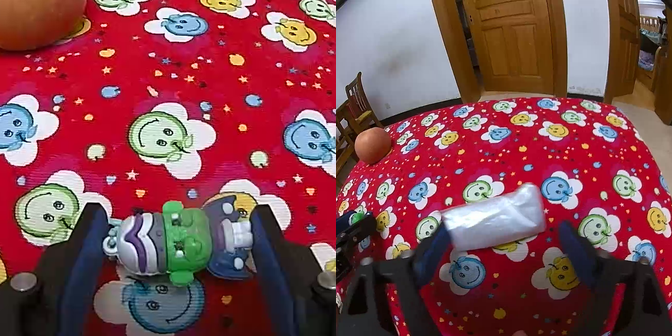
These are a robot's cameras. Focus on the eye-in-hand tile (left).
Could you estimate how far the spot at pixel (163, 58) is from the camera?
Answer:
192 mm
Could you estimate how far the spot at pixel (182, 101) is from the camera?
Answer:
176 mm
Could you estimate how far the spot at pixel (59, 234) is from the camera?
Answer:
136 mm
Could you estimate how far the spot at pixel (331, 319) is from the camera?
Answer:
67 mm
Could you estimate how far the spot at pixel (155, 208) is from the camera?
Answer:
145 mm
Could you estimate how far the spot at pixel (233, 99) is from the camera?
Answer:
179 mm
